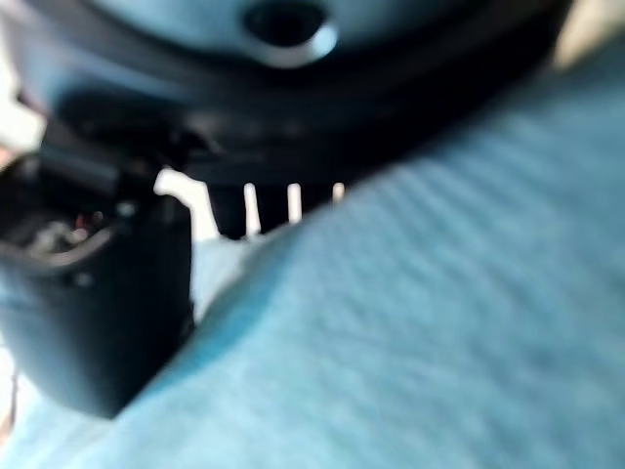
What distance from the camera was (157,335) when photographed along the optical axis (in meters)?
0.071

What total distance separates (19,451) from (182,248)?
98 mm

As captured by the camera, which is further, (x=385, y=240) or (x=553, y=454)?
(x=385, y=240)

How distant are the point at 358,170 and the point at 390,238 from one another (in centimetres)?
2.0

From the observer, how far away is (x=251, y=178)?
2.98 inches

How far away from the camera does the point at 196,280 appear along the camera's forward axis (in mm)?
106

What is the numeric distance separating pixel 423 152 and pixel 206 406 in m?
0.076

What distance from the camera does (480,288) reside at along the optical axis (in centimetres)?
5.2

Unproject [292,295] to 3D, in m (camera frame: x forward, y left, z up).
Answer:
(0.070, 0.005, -0.012)

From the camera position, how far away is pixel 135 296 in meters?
0.065

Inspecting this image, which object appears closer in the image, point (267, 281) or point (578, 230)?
point (578, 230)

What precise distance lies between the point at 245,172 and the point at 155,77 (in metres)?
0.027

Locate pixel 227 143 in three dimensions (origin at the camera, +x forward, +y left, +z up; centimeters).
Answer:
(6.4, 1.8, 2.2)

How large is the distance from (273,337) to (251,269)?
22 millimetres

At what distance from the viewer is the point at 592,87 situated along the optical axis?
0.247 feet

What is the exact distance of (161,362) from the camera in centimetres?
7.4

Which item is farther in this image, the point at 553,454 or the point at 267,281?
the point at 267,281

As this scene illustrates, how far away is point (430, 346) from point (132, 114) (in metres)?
0.070

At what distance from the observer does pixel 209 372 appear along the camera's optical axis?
7.2 centimetres

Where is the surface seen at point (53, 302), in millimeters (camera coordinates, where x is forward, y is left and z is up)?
(58, 51, -11)

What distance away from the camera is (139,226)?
6.2 centimetres
